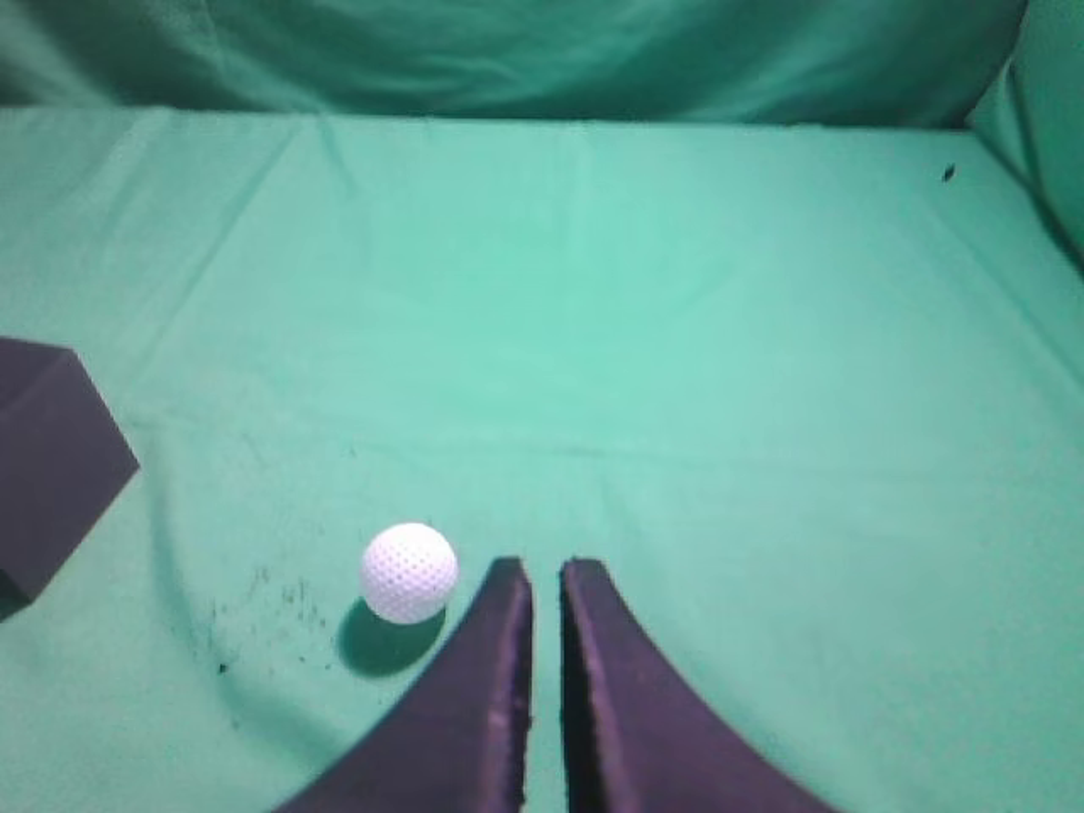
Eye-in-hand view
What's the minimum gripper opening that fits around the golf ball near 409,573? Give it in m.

Approximately 0.038 m

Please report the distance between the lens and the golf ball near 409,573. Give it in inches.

Approximately 12.9 in

